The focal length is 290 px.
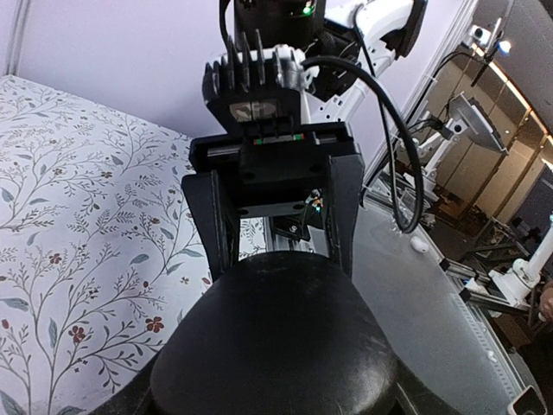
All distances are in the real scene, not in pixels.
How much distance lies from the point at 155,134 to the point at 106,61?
234 millimetres

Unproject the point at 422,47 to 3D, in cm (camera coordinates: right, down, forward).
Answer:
(36.8, -38.6, 59.5)

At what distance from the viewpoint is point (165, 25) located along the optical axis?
532 mm

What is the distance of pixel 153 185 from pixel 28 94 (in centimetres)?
40.8

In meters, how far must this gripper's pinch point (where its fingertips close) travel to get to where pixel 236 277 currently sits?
0.03

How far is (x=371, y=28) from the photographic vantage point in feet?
0.90

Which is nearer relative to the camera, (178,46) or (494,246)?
(178,46)

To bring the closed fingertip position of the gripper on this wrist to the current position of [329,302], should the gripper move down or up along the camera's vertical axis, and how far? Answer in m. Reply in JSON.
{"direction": "up", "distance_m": 0.021}

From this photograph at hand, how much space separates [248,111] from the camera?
10.8cm

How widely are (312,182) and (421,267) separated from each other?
0.56 metres

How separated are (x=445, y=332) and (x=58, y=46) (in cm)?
103.9

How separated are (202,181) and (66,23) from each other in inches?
27.66

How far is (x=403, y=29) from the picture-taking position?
36.2 cm

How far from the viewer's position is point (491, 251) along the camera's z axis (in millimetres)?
2754

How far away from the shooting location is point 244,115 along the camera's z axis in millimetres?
111

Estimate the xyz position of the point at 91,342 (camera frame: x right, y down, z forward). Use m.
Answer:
(-0.152, 0.116, 0.194)

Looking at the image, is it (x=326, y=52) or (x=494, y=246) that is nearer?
(x=326, y=52)

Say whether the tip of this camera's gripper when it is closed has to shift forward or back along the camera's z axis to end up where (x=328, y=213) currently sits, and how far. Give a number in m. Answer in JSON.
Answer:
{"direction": "forward", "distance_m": 0.064}

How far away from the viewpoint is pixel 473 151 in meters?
3.93

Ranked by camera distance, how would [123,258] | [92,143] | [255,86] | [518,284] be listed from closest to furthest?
[255,86] → [123,258] → [92,143] → [518,284]

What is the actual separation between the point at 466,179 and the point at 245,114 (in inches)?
203.95

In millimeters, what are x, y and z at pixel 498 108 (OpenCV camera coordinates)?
(3113, -1317, 3130)

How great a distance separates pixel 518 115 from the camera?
3.12 metres

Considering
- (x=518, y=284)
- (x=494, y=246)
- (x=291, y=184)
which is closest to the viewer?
(x=291, y=184)

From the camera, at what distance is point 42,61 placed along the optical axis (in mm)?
529

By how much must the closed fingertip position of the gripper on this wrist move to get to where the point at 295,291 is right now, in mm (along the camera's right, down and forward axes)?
(7, -23, 0)

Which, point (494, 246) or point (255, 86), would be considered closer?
point (255, 86)
